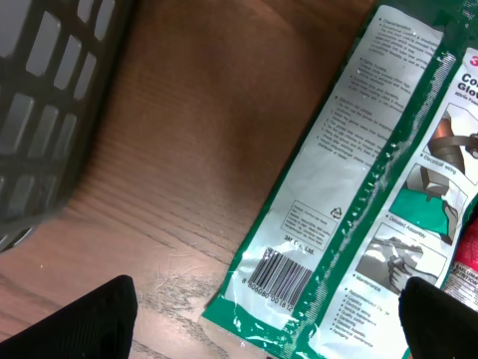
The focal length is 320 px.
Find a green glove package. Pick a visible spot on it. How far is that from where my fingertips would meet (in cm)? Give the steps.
Where the fingertips would meet: at (260, 297), depth: about 9.5 cm
Green glove package: at (448, 70), depth: about 22.2 cm
Ahead = object depth - fingertip depth = 22.2 - 9.5 = 12.7 cm
Right of the fingertips: about 12.9 cm
Down from the fingertips: about -11.2 cm
Total distance = sqrt(ahead^2 + right^2 + down^2) = sqrt(12.7^2 + 12.9^2 + (-11.2)^2) = 21.3 cm
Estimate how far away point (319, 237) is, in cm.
22.3
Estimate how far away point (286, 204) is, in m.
0.23
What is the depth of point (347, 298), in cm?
22.2
